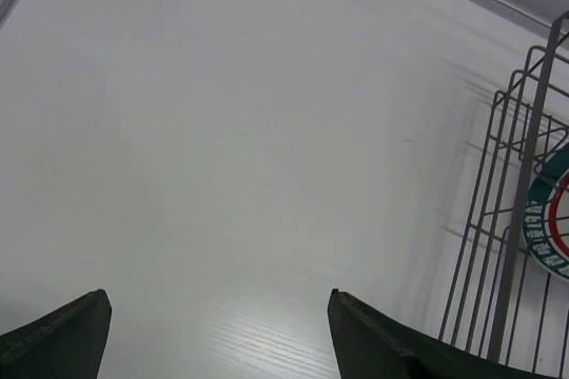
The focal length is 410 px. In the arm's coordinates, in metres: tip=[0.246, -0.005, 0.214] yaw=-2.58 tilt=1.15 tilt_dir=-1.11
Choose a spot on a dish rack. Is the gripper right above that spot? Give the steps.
Dish rack: at (502, 313)
Spot straight below the gripper: (172, 336)
Error right in the picture ~ 0.227 m
Error up in the picture ~ 0.012 m
Picture right, in the arm's axes = (cos(yaw), sin(yaw)) = (cos(-2.58), sin(-2.58)) = (-0.846, -0.533)
Picture up, in the arm's axes = (-sin(yaw), cos(yaw)) = (0.533, -0.846)
Move = error right * picture right + error up * picture up = 0.227 * (-0.846, -0.533) + 0.012 * (0.533, -0.846) = (-0.186, -0.131) m
Target = tip + move = (0.246, -0.005) + (-0.186, -0.131) = (0.060, -0.136) m
Length of the move = sqrt((-0.186)**2 + (-0.131)**2) = 0.228 m
Lined up (within 0.02 m)? 0.228 >= 0.02, so no
